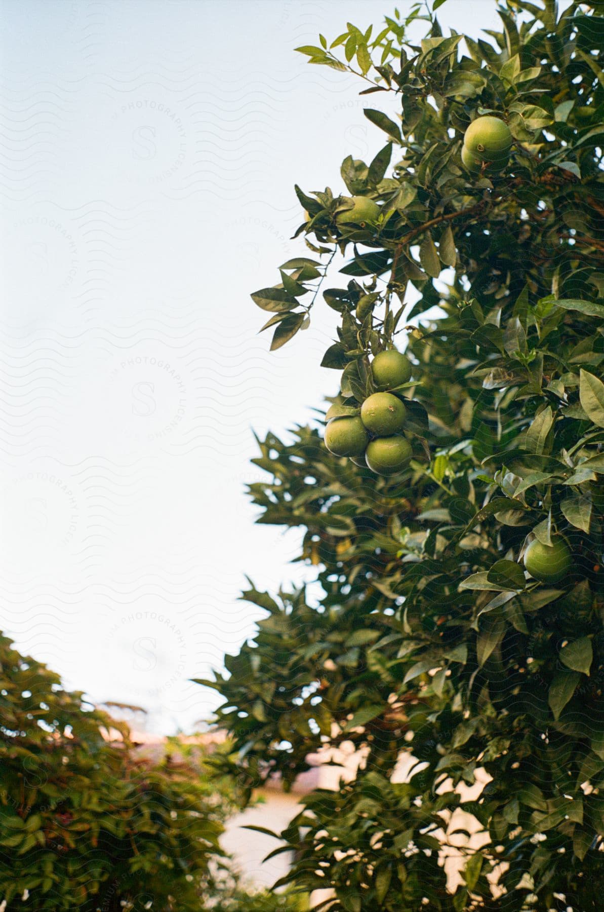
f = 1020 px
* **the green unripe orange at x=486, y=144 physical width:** 0.07 m
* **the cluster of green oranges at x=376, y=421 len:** 0.16 m
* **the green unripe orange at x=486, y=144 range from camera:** 1.44 m
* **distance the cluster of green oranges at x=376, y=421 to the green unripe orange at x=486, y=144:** 0.43 m
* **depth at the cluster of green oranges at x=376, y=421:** 1.38 m
